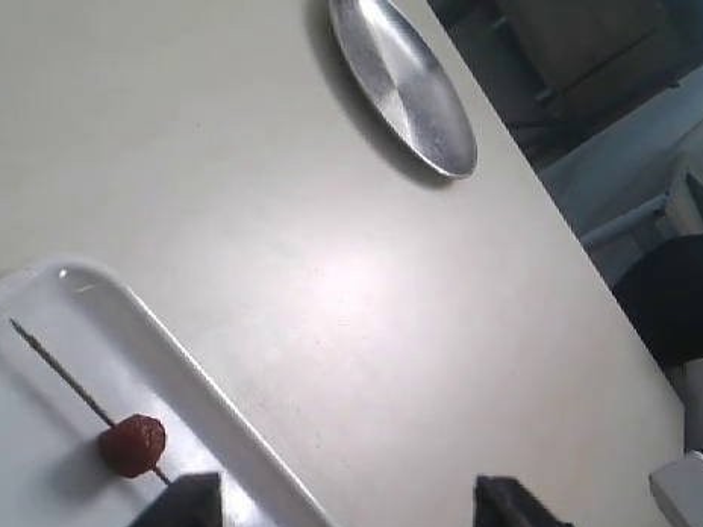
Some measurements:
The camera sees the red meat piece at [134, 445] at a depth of 10.9 in.
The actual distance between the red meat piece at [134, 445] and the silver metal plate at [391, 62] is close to 19.6 in.
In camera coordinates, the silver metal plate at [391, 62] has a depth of 26.4 in.
